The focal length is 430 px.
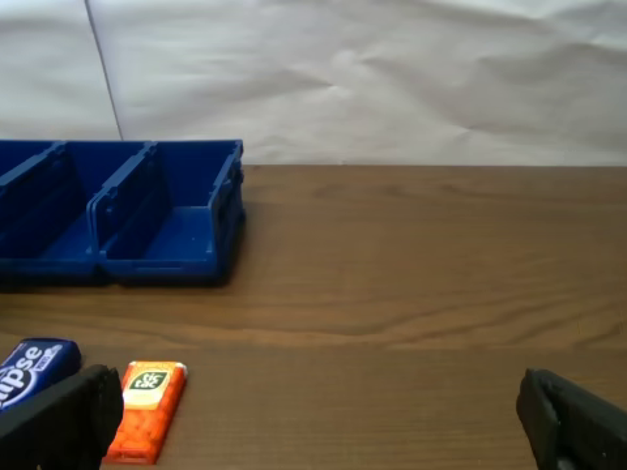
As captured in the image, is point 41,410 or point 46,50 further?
point 46,50

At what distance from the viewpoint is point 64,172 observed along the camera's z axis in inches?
17.96

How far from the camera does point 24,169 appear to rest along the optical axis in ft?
1.31

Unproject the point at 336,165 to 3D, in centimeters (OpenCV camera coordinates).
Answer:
(3.3, -9.8, 60.4)

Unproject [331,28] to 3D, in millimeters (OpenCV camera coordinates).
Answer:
(21, -241, 499)

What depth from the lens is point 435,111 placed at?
558 mm

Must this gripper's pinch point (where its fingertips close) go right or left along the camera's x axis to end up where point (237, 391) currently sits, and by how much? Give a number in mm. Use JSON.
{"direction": "left", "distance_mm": 53}

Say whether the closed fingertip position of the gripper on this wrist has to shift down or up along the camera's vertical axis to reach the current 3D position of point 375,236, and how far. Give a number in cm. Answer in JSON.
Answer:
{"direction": "up", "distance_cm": 2.9}

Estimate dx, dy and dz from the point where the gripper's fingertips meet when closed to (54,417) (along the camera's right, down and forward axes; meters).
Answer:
(-0.048, 0.000, -0.025)

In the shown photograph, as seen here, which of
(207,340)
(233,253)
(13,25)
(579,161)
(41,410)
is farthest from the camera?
(579,161)

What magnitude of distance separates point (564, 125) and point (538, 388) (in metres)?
0.58

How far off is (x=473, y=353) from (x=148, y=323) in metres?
0.25

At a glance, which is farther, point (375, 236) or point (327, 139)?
point (327, 139)

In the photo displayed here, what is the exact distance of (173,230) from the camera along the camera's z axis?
457 millimetres

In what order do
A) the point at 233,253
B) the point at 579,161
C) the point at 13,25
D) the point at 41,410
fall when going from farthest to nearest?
the point at 579,161 > the point at 13,25 > the point at 233,253 > the point at 41,410

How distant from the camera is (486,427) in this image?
0.26 m

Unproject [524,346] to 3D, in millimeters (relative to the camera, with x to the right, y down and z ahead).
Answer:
(158, 84, 314)

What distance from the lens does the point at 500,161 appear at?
59.5 centimetres

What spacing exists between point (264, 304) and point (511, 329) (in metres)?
0.20

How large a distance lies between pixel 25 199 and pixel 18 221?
23 mm

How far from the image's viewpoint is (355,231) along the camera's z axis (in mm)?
455

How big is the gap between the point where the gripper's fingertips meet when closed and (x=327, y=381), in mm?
203

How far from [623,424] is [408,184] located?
50.1 centimetres

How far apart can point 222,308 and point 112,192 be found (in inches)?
5.26

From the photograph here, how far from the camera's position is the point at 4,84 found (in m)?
0.54

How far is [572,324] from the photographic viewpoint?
1.093 ft

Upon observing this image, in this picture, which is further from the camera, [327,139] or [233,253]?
[327,139]
